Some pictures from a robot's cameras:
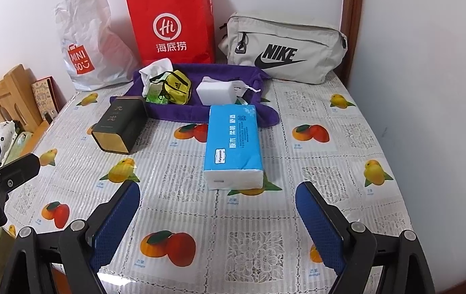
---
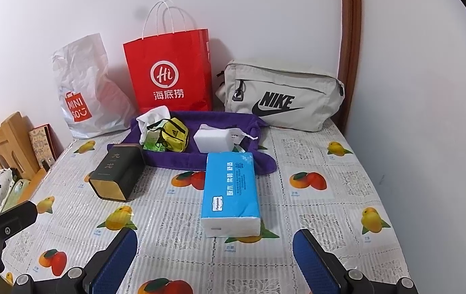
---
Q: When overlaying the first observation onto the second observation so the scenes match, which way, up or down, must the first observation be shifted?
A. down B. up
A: A. down
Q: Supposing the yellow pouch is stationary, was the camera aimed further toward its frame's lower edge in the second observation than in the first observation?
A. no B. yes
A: A. no
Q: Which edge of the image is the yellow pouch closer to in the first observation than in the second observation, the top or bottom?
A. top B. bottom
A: A. top
